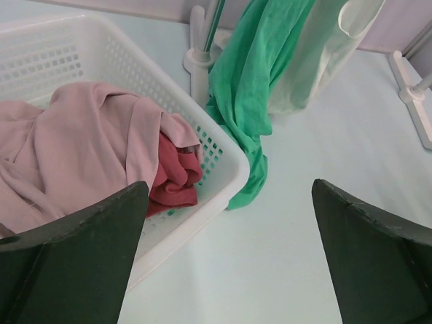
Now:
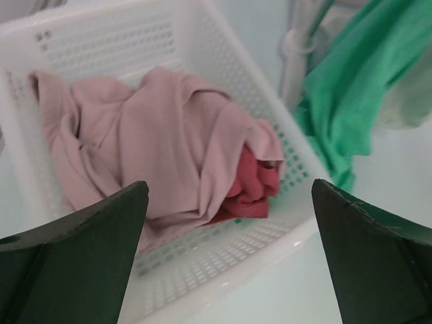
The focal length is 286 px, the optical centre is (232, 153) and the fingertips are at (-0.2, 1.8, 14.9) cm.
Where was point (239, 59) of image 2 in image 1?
[145, 67]
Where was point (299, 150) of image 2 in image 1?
[211, 131]
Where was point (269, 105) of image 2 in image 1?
[179, 100]
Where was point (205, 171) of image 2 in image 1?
[129, 163]
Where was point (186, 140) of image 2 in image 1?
[106, 137]
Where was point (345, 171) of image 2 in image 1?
[257, 150]
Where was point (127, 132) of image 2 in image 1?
[44, 142]
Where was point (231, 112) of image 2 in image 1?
[144, 104]
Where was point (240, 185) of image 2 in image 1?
[164, 172]
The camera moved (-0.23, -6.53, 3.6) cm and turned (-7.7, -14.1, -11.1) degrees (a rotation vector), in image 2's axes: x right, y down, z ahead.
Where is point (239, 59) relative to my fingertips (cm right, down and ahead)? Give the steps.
In image 1: (145, 67)
Lens distortion: small
Without the rotation = (145, 67) rotated by (7.7, 14.1, 11.1) degrees = (237, 18)
Parallax in y = 18 - 59 = -41 px
Pixels from centre = 18 - 153 = -135 px
Depth = (focal length * move down - pixels from centre * move ahead) / parallax = (286 * (-6.53) - (-135) * 3.6) / (-41) = (-1867.58 - (-486)) / (-41) = -1381.58 / (-41) = 33.7 cm
Right of the camera = (x - centre x) * depth / focal length = (239 - 232) * 33.7 / 286 = 0.8 cm
Down from the camera = (y - centre y) * depth / focal length = (59 - 153) * 33.7 / 286 = -11.1 cm
Offset = (right, down, depth) - fingertips = (0.8, -11.1, 33.7) - (-0.2, 1.8, 14.9) = (1.0, -12.9, 18.8) cm
Between the fingers? no
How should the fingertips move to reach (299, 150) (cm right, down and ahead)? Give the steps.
In image 1: (211, 131)
Lens distortion: small
Without the rotation = (211, 131) rotated by (7.7, 14.1, 11.1) degrees = (291, 94)
Parallax in y = 94 - 150 = -56 px
Pixels from centre = 94 - 153 = -59 px
Depth = (focal length * move down - pixels from centre * move ahead) / parallax = (286 * (-6.53) - (-59) * 3.6) / (-56) = (-1867.58 - (-212.4)) / (-56) = -1655.18 / (-56) = 29.6 cm
Right of the camera = (x - centre x) * depth / focal length = (299 - 232) * 29.6 / 286 = 6.9 cm
Down from the camera = (y - centre y) * depth / focal length = (150 - 153) * 29.6 / 286 = -0.3 cm
Offset = (right, down, depth) - fingertips = (6.9, -0.3, 29.6) - (-0.2, 1.8, 14.9) = (7.1, -2.1, 14.7) cm
Between the fingers? no
